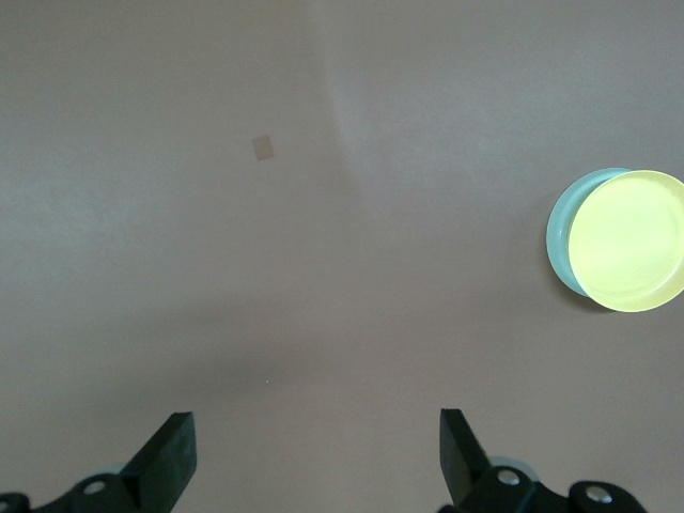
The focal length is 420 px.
what is distance of the surface at <541, 302> to the camera
Answer: 57.9 centimetres
How long would a straight line from the surface at <541, 302> to the surface at <176, 83> be?
Answer: 57.1 centimetres
camera to the surface at <14, 330> distance pls
Answer: 56.2 centimetres
Depth estimate for the surface at <269, 29>, please.
Answer: 52.3 centimetres
What's the camera depth reading for the surface at <362, 259>?
Answer: 56.3 centimetres
How far into the scene is the surface at <392, 25>, counting from the camera?
Answer: 52.6 centimetres
